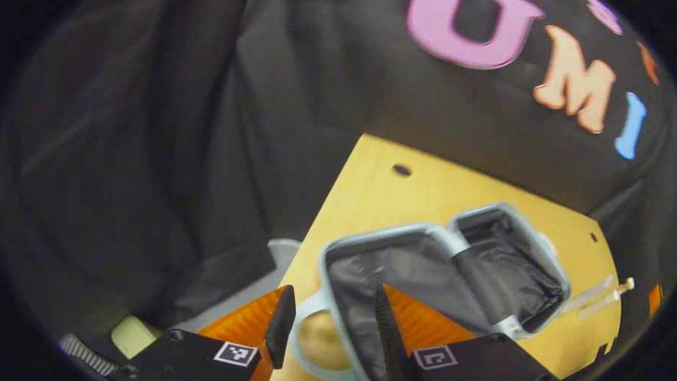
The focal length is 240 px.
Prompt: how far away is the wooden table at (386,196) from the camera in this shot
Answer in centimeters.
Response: About 52.3 cm.

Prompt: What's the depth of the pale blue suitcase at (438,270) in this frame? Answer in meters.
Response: About 0.312 m.

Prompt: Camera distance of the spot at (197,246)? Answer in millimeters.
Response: About 656 mm.

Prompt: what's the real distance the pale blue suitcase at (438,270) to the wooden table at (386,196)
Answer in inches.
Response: About 9.7 in.

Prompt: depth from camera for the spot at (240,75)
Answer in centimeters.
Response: About 59.2 cm.

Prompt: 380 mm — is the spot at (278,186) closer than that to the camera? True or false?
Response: False.

